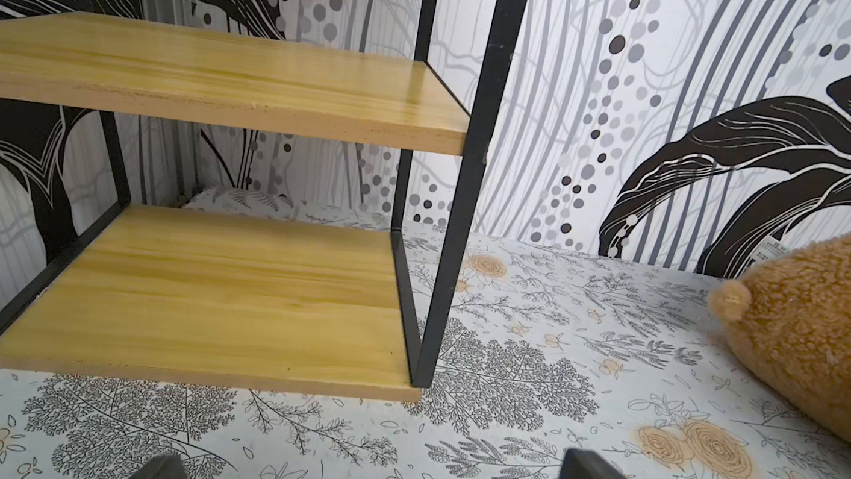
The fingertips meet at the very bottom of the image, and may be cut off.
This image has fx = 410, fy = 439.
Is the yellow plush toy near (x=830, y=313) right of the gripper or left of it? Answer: Right, I think.
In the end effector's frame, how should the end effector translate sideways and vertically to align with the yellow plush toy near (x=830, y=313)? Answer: Move 32.4 centimetres right and 8.3 centimetres down.
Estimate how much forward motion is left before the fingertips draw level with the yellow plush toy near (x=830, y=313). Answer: Estimated 16.9 centimetres.
